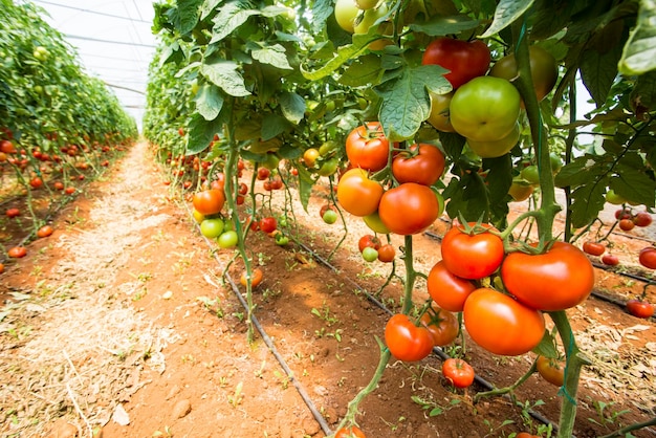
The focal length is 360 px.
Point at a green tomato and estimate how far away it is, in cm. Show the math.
Pixel: (485, 109)
Edge pixels: (451, 121), (519, 97)
Apparent size = √((519 − 451)² + (121 − 97)²) = 72 px
Physical size ≈ 7.3 cm
Depth = focal length × physical size ÷ apparent size = 360 × 7.3 ÷ 72 = 36.5 cm
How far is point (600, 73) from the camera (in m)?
0.408
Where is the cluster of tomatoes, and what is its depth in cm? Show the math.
Pixel: (397, 191)
Edge pixels: (346, 141), (434, 221)
Apparent size = √((434 − 346)² + (221 − 141)²) = 119 px
Physical size ≈ 16.4 cm
Depth = focal length × physical size ÷ apparent size = 360 × 16.4 ÷ 119 = 49.6 cm
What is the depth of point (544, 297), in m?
0.351
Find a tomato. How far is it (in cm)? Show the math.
Pixel: (549, 277)
Edge pixels: (501, 277), (593, 277)
Apparent size = 593 − 501 = 92 px
Physical size ≈ 9.1 cm
Depth = focal length × physical size ÷ apparent size = 360 × 9.1 ÷ 92 = 35.6 cm
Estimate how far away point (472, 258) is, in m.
0.390
